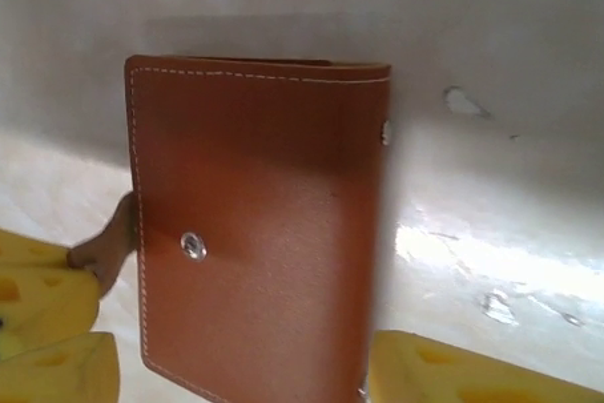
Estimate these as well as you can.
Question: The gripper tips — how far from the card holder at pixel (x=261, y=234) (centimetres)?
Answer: About 4.7 centimetres

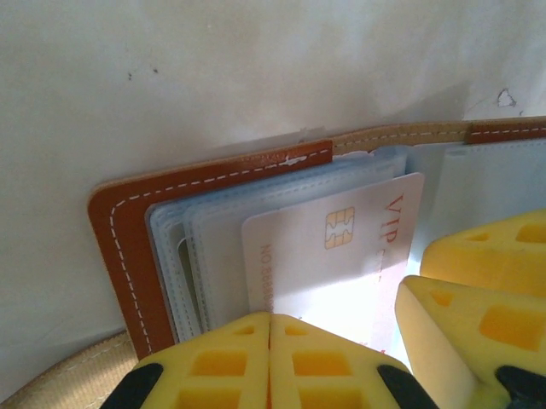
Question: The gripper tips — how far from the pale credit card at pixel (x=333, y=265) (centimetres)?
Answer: About 2.5 centimetres

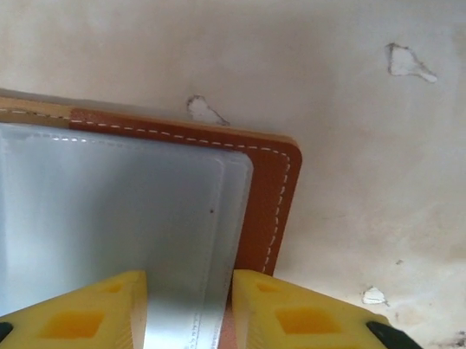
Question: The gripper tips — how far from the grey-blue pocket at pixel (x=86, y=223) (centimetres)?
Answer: About 3.3 centimetres

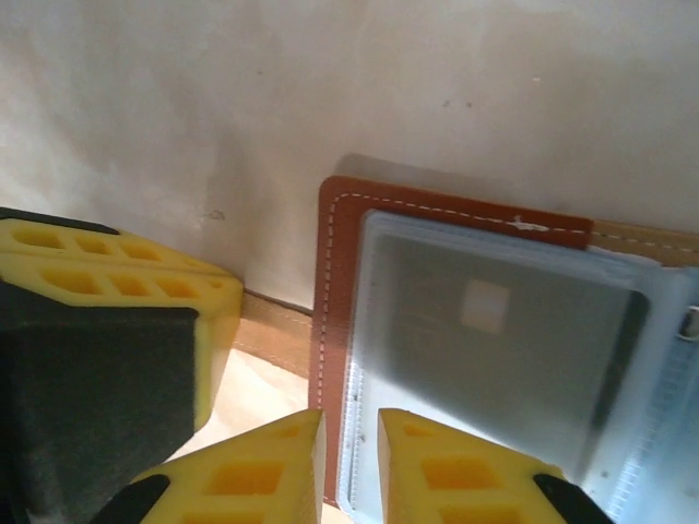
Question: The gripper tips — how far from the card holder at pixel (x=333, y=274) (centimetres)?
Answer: About 3.8 centimetres

